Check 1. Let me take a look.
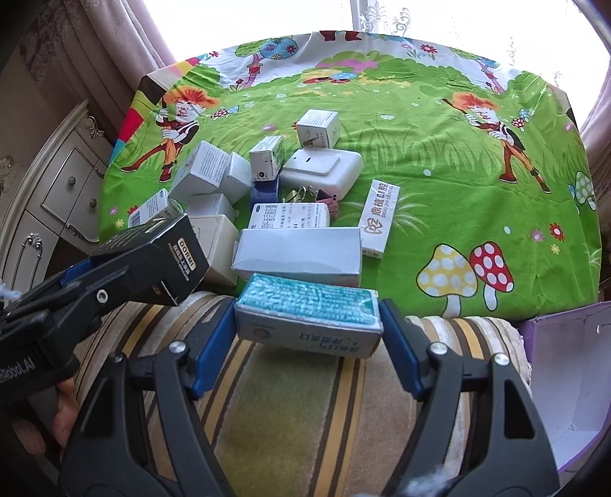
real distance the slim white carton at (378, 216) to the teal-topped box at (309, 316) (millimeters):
139
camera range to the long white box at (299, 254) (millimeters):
153
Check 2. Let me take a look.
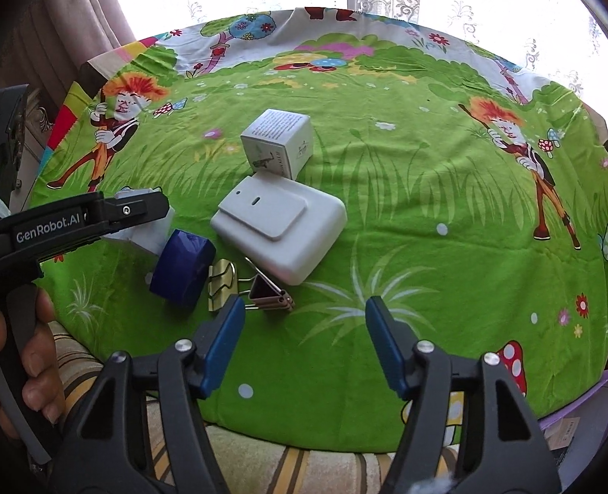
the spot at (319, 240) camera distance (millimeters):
140
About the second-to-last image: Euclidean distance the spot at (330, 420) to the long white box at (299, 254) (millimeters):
103
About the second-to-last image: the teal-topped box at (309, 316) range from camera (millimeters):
102
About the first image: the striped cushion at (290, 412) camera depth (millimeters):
95
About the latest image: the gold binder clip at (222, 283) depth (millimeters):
142
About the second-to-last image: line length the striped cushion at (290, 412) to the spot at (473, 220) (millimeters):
244
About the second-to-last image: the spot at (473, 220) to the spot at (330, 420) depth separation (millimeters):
118
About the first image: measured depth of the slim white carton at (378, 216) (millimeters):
212
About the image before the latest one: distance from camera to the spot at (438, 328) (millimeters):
138
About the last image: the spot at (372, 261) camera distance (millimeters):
156
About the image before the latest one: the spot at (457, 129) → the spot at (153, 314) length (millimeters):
439
